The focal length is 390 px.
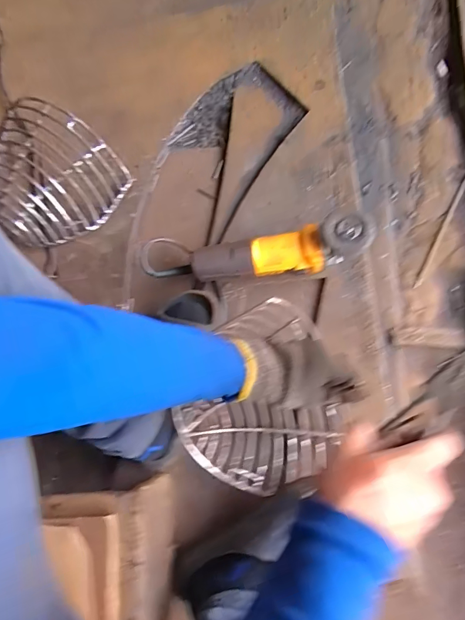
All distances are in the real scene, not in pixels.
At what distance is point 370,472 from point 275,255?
0.374 m

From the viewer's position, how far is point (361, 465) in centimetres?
28.3

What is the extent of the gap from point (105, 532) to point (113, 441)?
0.103 m

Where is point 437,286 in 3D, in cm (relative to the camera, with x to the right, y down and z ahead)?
(33.7, -3.9, 63.8)

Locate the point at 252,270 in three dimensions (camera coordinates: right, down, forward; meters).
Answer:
(0.031, -0.061, 0.616)

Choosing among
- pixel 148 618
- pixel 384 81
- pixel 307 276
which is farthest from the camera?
pixel 384 81

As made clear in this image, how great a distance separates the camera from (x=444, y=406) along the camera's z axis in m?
0.297

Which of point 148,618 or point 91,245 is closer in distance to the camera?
point 148,618

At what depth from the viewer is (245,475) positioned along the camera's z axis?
57.5 cm

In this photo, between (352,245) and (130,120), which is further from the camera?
(130,120)

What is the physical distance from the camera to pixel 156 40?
755 millimetres

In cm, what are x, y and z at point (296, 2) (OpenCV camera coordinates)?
(11.6, -55.2, 71.0)

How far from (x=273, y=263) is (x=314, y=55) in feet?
1.319

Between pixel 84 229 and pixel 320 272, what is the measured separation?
1.368 feet

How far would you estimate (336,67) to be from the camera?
674mm

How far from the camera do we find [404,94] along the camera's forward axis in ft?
2.311

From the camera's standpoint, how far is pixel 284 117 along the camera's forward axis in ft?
2.311

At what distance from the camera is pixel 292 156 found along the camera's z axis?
68.4 cm

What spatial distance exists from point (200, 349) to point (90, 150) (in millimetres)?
457

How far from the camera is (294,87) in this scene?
709 mm

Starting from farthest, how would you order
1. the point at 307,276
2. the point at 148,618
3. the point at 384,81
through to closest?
the point at 384,81
the point at 307,276
the point at 148,618

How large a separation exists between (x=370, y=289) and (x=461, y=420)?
255 millimetres
